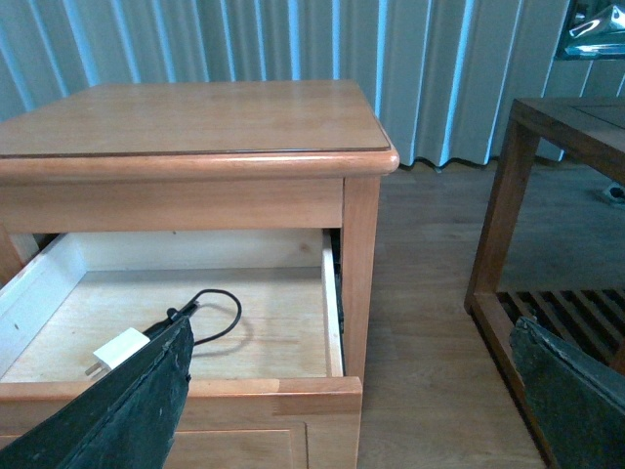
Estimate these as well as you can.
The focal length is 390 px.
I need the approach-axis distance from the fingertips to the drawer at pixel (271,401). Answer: 0.095 metres
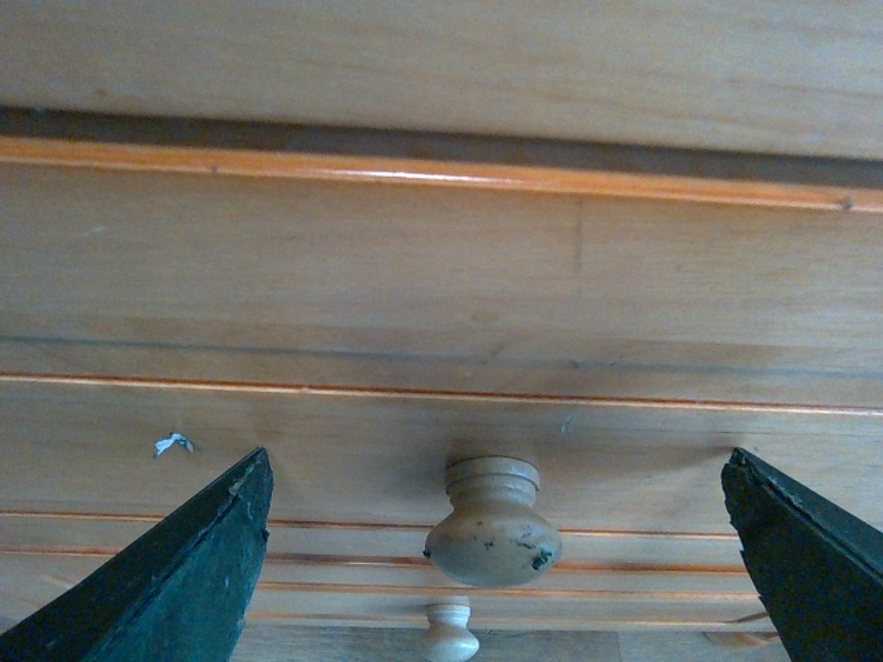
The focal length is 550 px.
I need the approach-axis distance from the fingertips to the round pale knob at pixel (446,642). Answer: 0.061 metres
